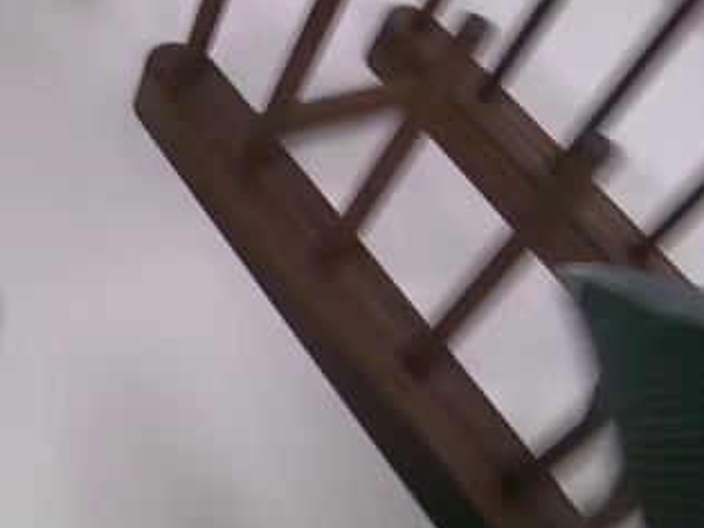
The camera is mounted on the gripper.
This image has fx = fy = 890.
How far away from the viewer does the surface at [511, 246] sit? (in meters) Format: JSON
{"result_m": 0.211}
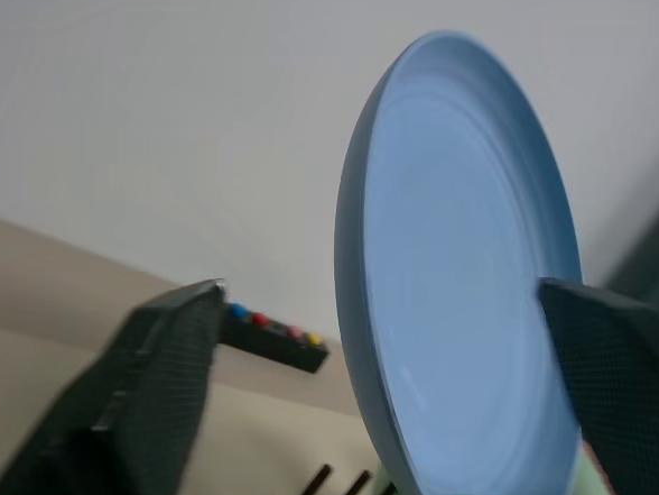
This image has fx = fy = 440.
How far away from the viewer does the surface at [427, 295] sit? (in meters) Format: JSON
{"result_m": 0.183}
